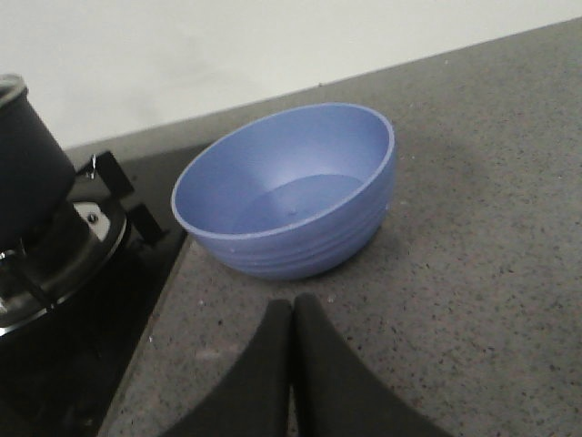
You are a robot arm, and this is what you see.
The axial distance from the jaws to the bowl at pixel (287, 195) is 23.3 cm.
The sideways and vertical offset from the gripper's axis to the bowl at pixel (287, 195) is 0.3 cm left and 4.2 cm down.
